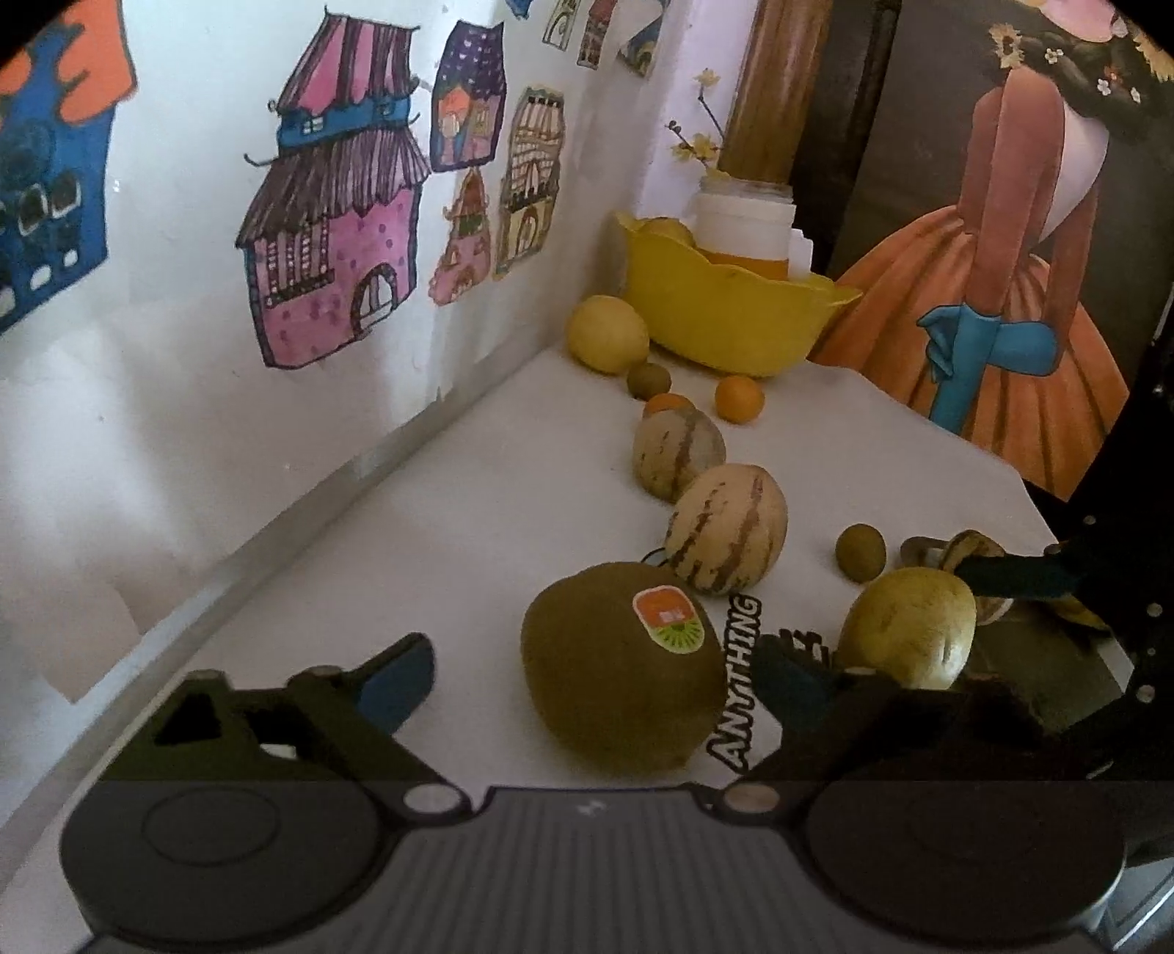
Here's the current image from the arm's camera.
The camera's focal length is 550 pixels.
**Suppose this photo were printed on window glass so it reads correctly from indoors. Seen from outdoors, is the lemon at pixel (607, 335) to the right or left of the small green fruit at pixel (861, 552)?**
right

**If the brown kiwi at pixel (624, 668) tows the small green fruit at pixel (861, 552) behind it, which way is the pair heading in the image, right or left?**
left

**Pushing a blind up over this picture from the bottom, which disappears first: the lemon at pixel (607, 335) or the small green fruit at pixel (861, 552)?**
the small green fruit

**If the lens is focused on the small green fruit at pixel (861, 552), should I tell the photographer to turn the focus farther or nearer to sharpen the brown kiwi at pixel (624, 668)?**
nearer

